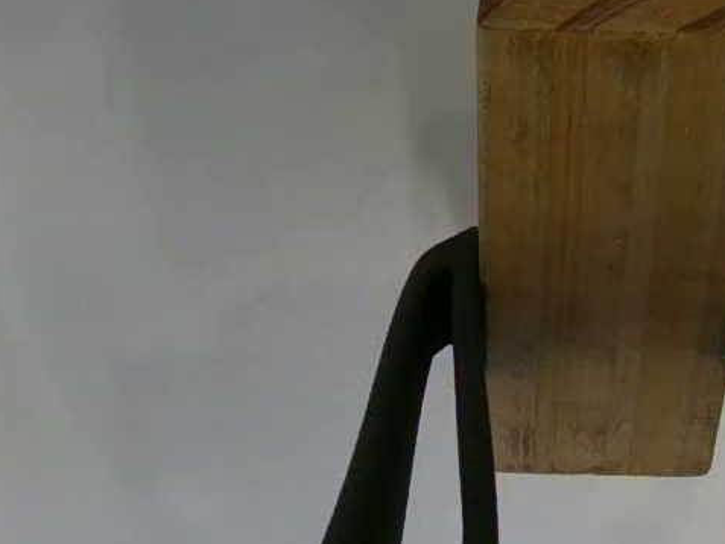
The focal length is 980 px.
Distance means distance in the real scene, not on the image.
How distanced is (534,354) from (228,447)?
4.40 inches

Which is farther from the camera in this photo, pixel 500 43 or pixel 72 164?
pixel 72 164

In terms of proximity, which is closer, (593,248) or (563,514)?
(593,248)

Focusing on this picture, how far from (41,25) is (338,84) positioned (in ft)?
0.17

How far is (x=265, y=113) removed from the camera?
0.602 ft

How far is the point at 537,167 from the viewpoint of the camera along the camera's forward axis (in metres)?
0.11

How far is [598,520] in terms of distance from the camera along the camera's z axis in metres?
0.21

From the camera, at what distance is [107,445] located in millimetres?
218

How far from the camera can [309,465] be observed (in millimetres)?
221

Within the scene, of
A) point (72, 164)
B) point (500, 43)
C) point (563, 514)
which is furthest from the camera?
point (563, 514)

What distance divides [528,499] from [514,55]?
0.13 m

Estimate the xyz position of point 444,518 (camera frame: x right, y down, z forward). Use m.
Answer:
(0.019, 0.056, 0.222)

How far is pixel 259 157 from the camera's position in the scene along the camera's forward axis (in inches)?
7.38

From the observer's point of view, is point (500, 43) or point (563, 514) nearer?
point (500, 43)

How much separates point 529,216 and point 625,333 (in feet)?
0.07

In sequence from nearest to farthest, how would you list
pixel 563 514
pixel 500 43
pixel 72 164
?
pixel 500 43 → pixel 72 164 → pixel 563 514

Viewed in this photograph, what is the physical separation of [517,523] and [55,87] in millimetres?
129

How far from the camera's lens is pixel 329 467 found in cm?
22.1

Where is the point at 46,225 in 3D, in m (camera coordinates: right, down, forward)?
(-0.058, -0.009, 0.195)

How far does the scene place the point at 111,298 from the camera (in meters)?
0.20

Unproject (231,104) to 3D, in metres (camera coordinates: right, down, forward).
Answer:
(-0.022, -0.030, 0.183)

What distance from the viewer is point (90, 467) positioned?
22.1 centimetres

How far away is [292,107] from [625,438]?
89 millimetres
